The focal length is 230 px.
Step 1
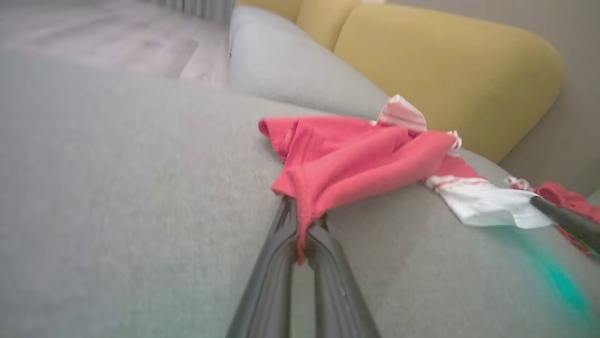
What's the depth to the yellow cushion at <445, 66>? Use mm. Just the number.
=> 714
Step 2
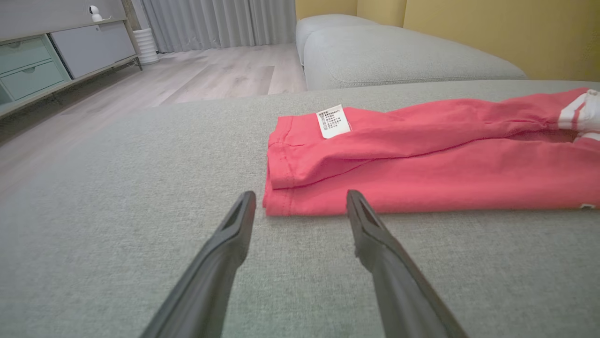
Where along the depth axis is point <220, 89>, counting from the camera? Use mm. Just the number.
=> 1667
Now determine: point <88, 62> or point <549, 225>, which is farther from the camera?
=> point <88, 62>
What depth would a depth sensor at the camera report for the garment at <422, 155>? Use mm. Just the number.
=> 199
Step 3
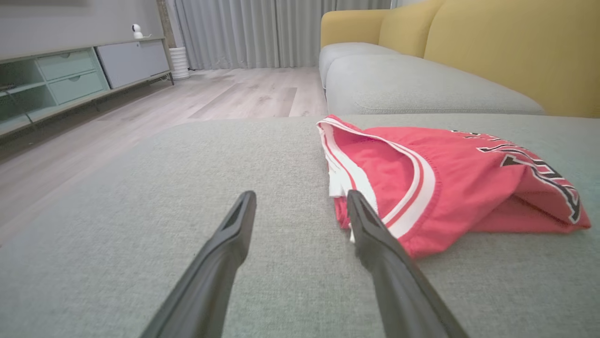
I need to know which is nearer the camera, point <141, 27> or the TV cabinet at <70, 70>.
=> TV cabinet at <70, 70>
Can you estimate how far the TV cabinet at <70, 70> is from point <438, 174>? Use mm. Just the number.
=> 2227
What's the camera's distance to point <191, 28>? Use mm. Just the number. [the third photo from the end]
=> 2179
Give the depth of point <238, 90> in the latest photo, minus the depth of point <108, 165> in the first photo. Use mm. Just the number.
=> 2091
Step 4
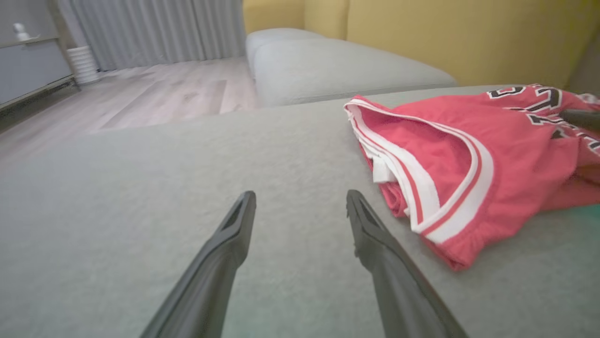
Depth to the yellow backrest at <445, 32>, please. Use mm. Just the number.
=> 720
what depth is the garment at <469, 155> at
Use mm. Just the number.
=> 180
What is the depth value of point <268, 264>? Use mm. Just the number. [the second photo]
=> 148
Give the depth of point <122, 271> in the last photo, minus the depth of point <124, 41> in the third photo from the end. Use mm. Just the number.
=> -1997
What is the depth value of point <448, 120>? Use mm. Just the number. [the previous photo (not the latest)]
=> 382
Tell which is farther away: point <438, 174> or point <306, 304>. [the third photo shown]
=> point <438, 174>
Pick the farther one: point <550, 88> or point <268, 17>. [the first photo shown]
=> point <268, 17>
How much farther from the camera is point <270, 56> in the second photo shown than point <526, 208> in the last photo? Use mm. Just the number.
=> 2391
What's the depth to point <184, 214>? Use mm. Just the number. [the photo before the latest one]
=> 222
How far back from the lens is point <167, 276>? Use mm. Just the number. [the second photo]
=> 146
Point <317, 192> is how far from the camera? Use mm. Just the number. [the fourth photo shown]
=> 198
